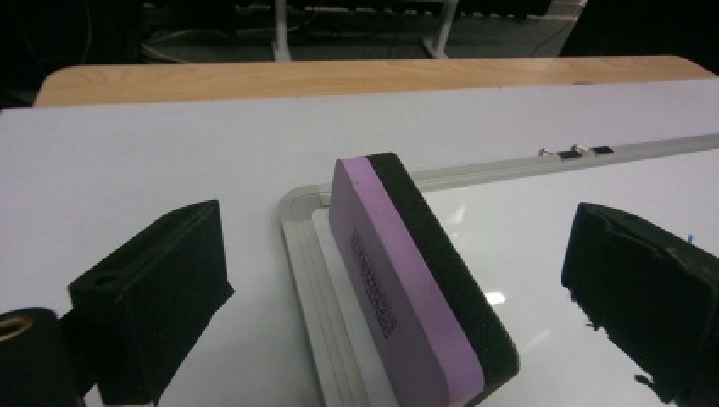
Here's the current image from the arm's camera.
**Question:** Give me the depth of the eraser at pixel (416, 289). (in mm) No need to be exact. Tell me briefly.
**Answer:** 127 mm or so.

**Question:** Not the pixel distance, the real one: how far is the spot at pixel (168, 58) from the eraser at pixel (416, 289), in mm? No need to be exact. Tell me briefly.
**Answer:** Close to 1726 mm.

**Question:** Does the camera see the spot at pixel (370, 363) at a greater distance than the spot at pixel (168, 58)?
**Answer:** no

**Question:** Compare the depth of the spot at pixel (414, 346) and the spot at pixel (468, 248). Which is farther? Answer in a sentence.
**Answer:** The spot at pixel (468, 248) is farther.

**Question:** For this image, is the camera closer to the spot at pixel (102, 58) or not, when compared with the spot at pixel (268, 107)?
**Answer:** no

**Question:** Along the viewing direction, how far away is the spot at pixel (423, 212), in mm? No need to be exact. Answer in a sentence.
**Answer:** It's 151 mm away.

